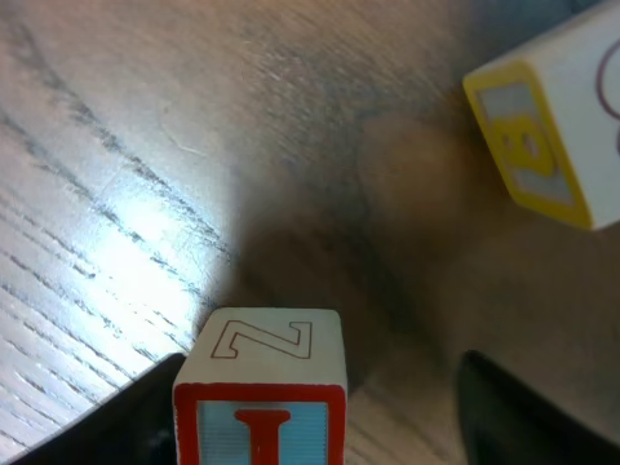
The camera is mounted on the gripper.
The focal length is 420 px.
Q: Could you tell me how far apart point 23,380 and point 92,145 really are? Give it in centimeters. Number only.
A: 6.2
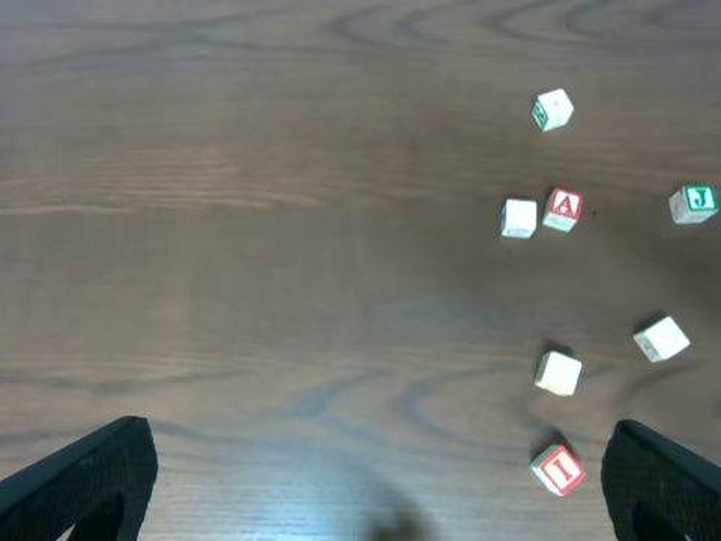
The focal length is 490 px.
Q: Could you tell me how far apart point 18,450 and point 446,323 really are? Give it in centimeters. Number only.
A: 44.3
